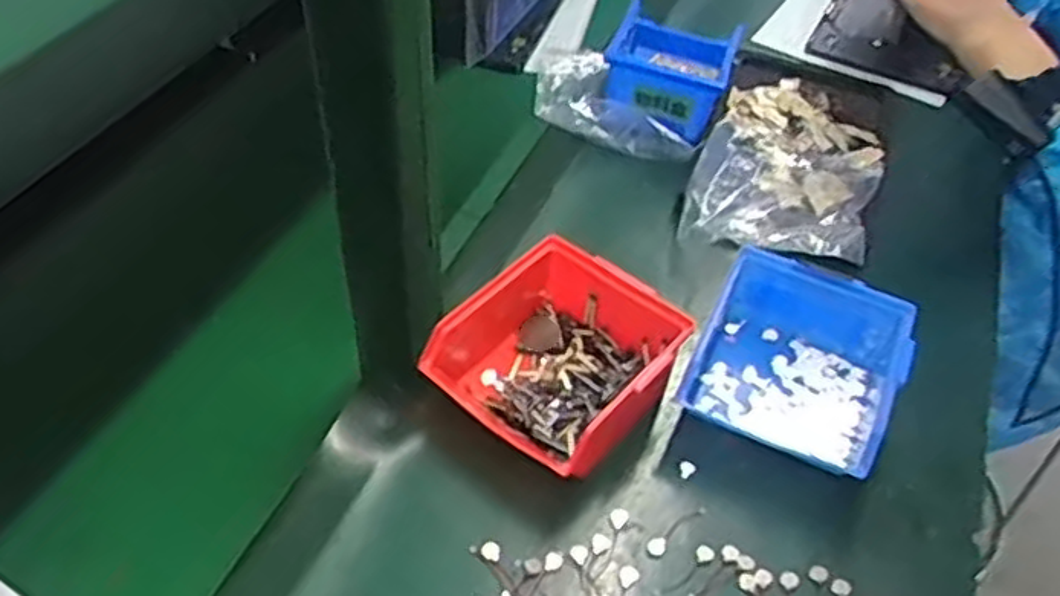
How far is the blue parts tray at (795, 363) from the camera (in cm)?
58.9
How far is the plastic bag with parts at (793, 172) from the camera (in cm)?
74.1
